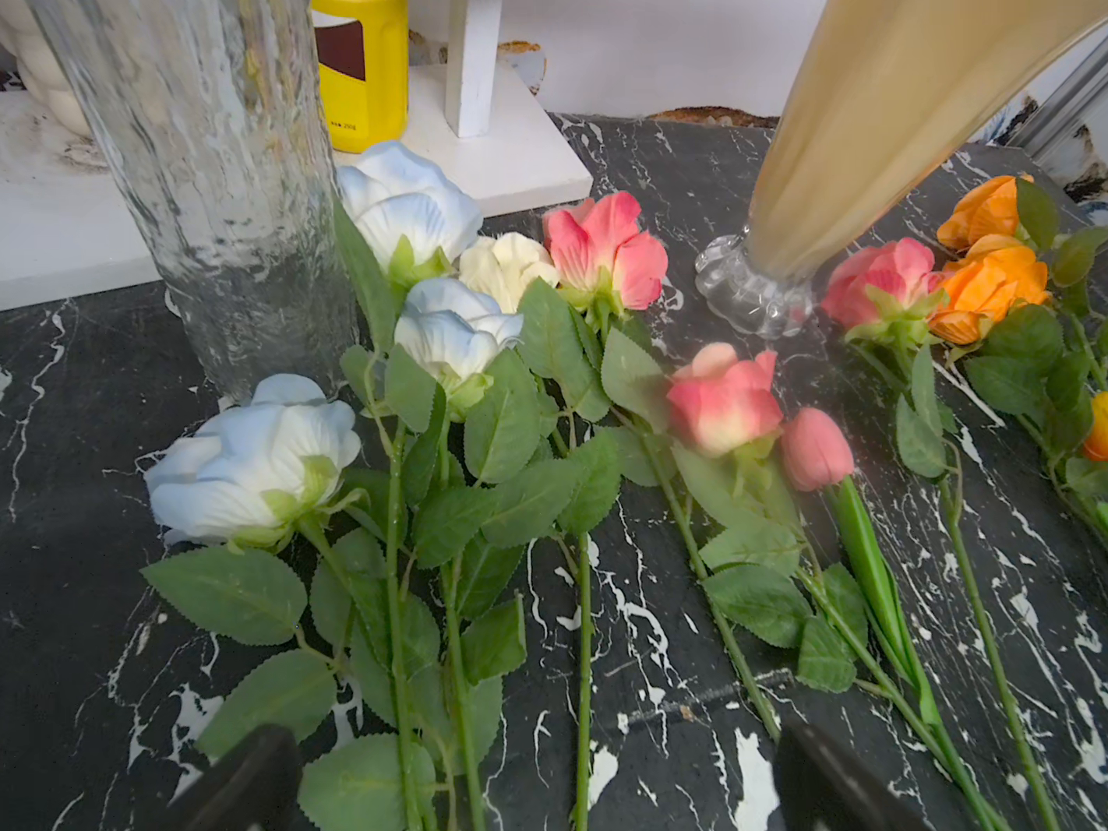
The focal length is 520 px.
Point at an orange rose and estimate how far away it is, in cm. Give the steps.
Pixel: (996, 277)
Opposite edges: (965, 258), (1001, 320)
Size in the image = √((1001 − 965)² + (320 − 258)²) = 72 px
Physical size ≈ 5.2 cm
Depth = focal length × physical size / size in the image = 520 × 5.2 / 72 = 37.6 cm
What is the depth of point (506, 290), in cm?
29.3
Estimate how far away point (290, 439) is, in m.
0.221
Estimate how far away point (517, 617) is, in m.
0.221
